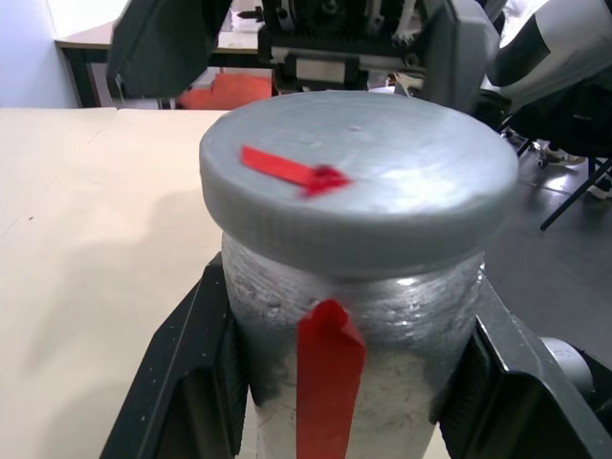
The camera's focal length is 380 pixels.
distance from camera to pixel (262, 423) - 77 mm
pixel (563, 54) to pixel (526, 92) dist - 33 mm
pixel (526, 92) distance from viewpoint - 293 mm
farther of pixel (70, 360) and pixel (300, 26) - pixel (70, 360)
Euclidean distance pixel (300, 26) to pixel (170, 319) - 112 mm
viewer distance to pixel (170, 319) - 66 mm
